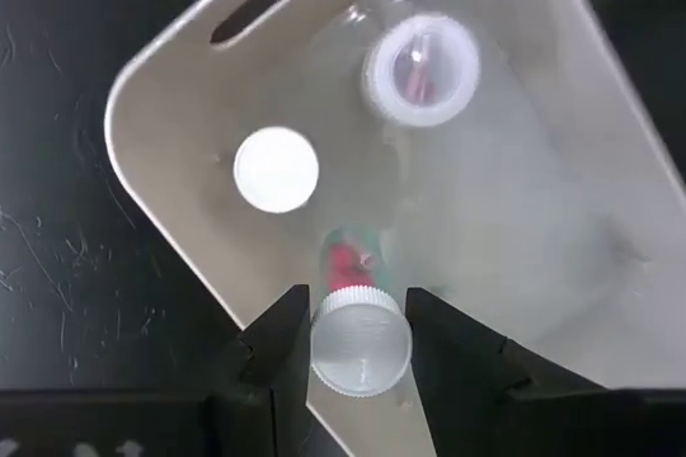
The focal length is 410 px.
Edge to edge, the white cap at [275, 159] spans 27 mm.
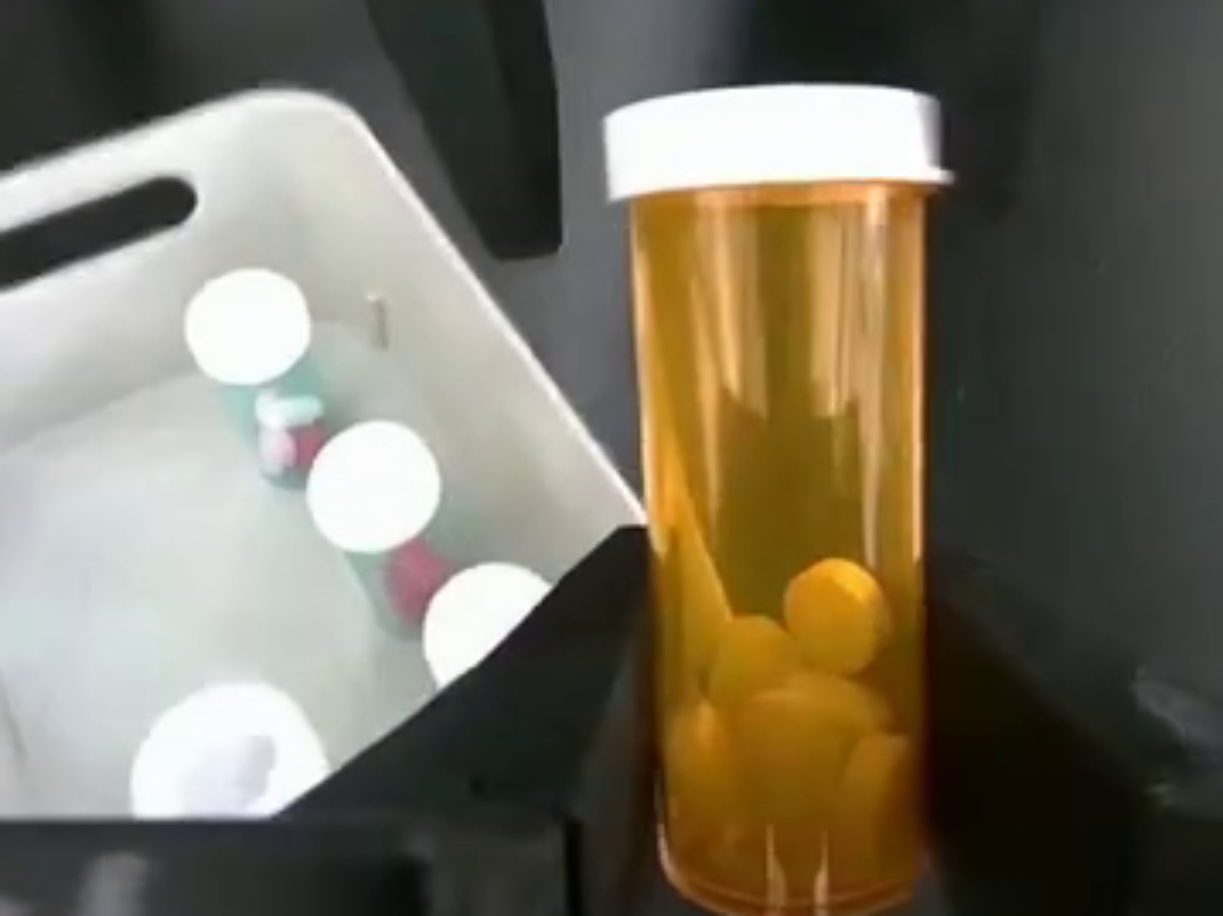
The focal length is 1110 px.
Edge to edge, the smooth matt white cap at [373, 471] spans 28 mm.
